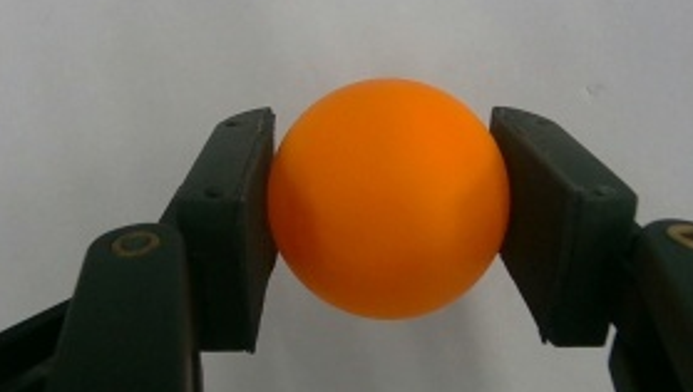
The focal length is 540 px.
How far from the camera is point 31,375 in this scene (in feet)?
0.226

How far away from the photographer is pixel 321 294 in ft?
0.315

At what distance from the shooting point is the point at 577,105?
0.466ft

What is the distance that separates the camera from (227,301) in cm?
8.1

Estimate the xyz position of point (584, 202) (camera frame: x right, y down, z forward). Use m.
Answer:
(0.033, 0.001, 0.075)

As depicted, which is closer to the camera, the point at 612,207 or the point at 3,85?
the point at 612,207

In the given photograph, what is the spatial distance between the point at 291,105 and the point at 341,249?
66 mm

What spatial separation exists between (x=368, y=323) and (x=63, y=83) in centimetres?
10.7

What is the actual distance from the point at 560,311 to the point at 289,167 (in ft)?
0.160

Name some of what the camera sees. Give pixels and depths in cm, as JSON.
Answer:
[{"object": "small glossy orange ball", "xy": [386, 197], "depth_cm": 8.7}]

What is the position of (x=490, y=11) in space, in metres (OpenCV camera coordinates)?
(0.039, -0.050, 0.144)

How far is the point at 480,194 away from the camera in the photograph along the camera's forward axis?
0.296 ft

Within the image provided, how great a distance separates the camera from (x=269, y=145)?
102 mm

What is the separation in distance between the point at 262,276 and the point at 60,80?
0.321 ft

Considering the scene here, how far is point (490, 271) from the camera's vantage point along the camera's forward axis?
5.60 inches

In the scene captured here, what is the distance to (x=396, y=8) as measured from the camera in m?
0.145

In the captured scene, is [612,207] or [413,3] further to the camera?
[413,3]
